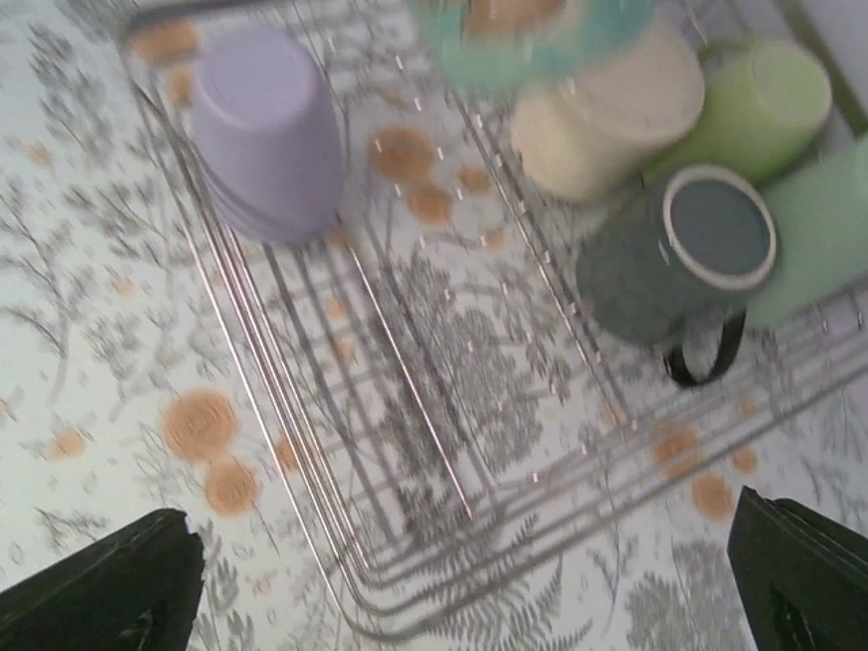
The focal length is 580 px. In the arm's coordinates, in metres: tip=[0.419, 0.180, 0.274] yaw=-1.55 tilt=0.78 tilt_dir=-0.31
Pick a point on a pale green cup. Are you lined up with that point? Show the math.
Pale green cup: at (769, 88)
Going straight down, the gripper lands at: (348, 510)
Offset right in the image ≈ 0.212 m
Offset up in the image ≈ 0.233 m
Image right, in the arm's axes = (cos(yaw), sin(yaw)) = (cos(-1.55), sin(-1.55)) = (0.021, -1.000)
Image up, in the arm's axes = (-sin(yaw), cos(yaw)) = (1.000, 0.021)
Move = offset right × image right + offset up × image up = 0.212 × (0.021, -1.000) + 0.233 × (1.000, 0.021) = (0.237, -0.207) m
Target = tip + move = (0.419, 0.180) + (0.237, -0.207) = (0.656, -0.027) m
Distance to move = √(0.237² + (-0.207)²) = 0.315 m
Lined up (within 0.02 m)? 0.315 ≥ 0.02, so no
